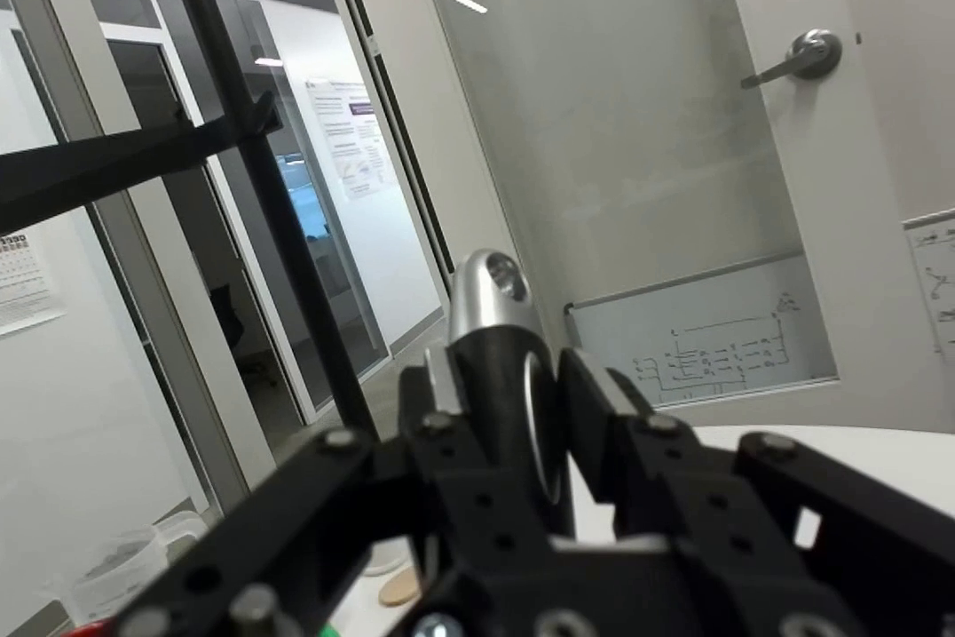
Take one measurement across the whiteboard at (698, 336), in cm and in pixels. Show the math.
Real size ~ 31.2 cm
Edge pixels: (686, 283), (713, 396)
Size in pixels = sqrt((713 - 686)**2 + (396 - 283)**2) = 116 px
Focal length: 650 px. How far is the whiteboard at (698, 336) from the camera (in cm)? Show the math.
Distance = focal length * real size / size in pixels = 650 * 31.2 / 116 = 174.8 cm
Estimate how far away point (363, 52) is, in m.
1.59
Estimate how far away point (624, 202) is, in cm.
160.7
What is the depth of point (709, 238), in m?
1.56
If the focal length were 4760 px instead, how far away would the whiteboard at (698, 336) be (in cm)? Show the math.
Distance = focal length * real size / size in pixels = 4760 * 31.2 / 116 = 1280.3 cm
